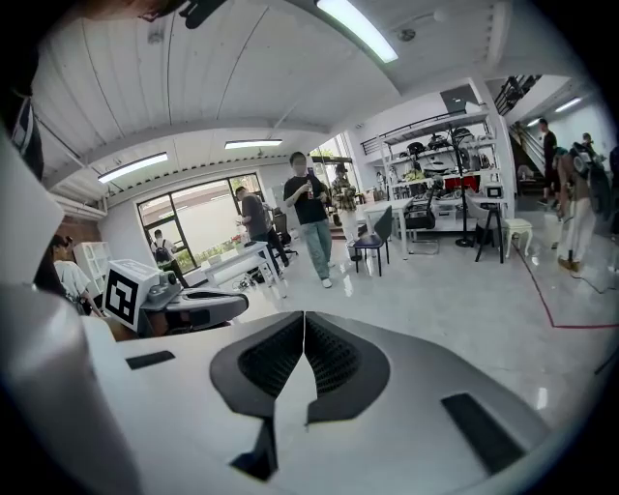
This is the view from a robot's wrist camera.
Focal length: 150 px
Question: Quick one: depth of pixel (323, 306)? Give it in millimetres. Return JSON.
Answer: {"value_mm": 1546}

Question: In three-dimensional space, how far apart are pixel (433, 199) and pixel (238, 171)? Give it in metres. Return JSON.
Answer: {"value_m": 4.909}

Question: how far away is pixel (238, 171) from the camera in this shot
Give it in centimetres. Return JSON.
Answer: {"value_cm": 394.4}

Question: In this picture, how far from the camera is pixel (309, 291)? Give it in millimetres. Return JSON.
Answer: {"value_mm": 1925}

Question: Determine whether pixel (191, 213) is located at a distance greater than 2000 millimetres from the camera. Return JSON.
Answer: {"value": true}

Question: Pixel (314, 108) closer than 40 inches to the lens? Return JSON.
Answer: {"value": false}

